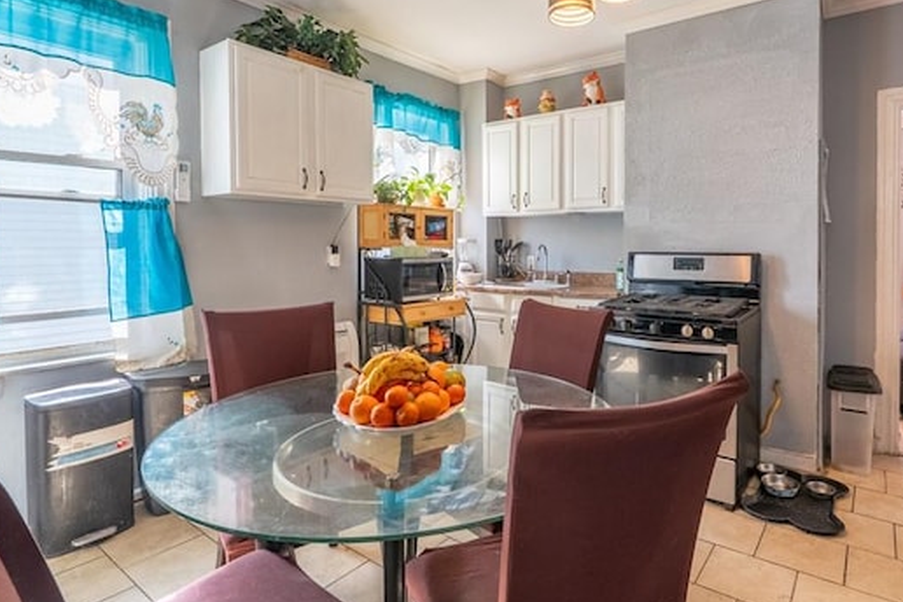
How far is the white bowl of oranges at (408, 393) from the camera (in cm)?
144.3
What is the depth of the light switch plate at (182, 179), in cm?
271.3
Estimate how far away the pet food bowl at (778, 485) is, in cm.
258.4
